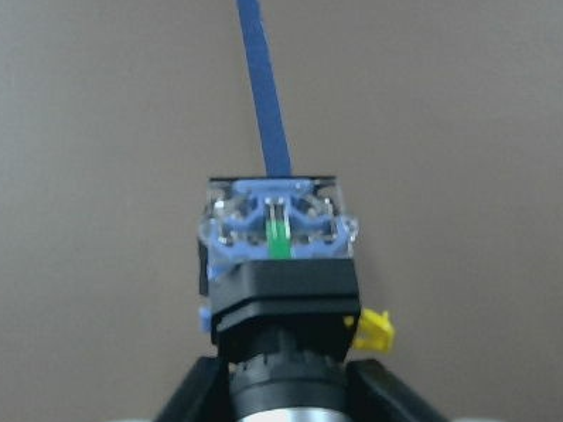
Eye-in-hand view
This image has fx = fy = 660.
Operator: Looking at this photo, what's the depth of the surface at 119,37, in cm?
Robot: 28.2 cm
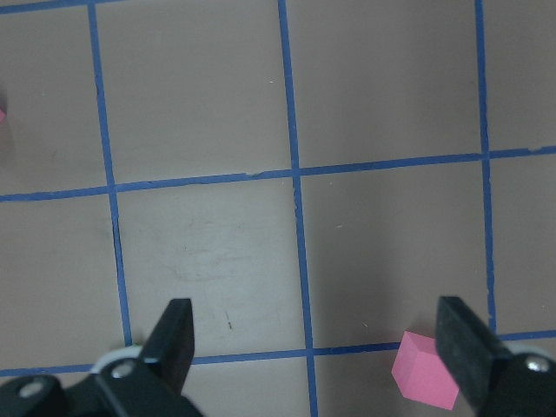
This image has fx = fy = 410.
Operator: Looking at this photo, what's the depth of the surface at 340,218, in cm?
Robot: 51.8 cm
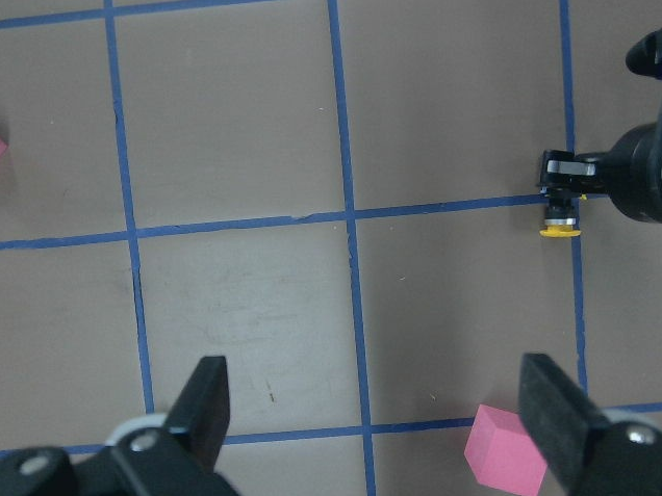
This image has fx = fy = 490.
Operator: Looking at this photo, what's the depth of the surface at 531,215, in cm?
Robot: 51.4 cm
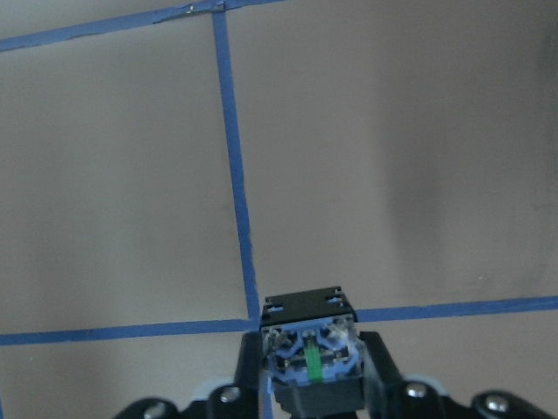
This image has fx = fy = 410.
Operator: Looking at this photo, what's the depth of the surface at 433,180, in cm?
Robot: 28.8 cm
